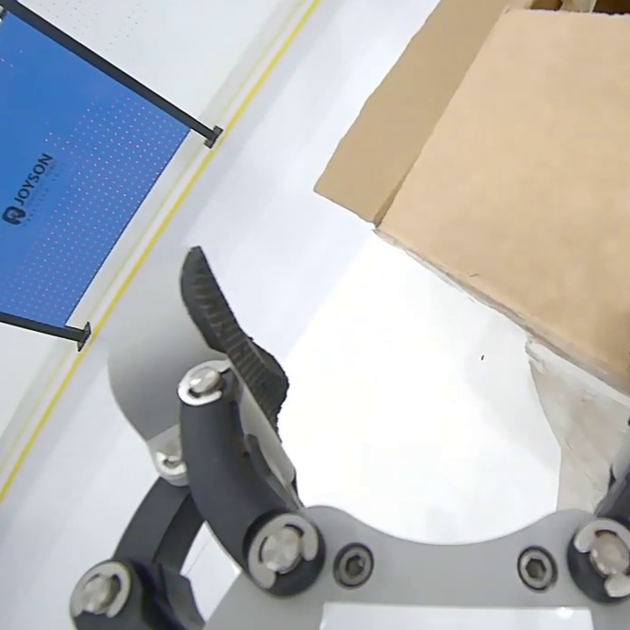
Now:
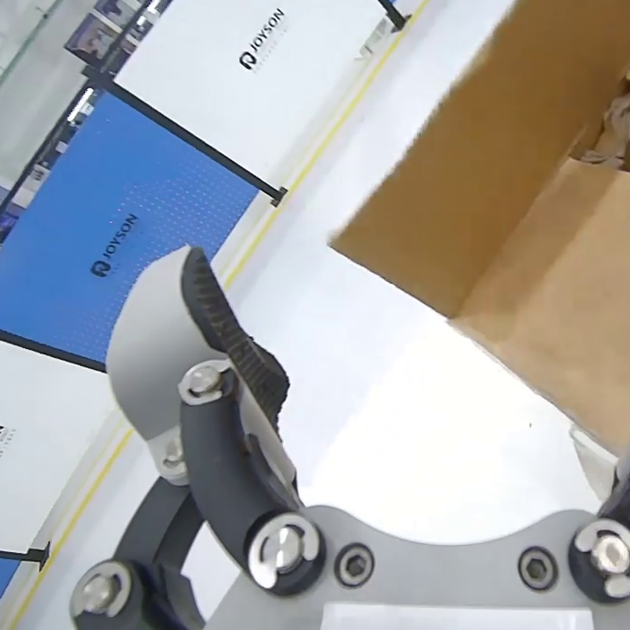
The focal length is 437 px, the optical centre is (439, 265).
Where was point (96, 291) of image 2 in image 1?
[12, 240]
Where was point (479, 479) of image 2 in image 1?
[427, 421]
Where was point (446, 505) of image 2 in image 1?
[395, 447]
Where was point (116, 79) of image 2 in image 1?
[23, 2]
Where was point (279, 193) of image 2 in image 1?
[213, 133]
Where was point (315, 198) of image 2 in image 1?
[254, 139]
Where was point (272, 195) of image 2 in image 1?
[205, 135]
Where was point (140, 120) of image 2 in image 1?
[49, 46]
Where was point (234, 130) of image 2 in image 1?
[160, 60]
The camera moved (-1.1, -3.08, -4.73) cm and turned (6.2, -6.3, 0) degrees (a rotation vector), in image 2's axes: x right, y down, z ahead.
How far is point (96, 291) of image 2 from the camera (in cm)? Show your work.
Same point in image 1: (12, 240)
Lens distortion: too large to triangulate
Depth by eye ≈ 237.2 cm
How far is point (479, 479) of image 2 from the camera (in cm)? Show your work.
Same point in image 1: (427, 421)
Lens distortion: small
Corrected for the turn = (427, 421) rotated by (-6.2, 6.3, 0) degrees = (476, 477)
Parallax in x = 476 - 479 = -3 px, too small to triangulate
Depth by eye ≈ 100.3 cm
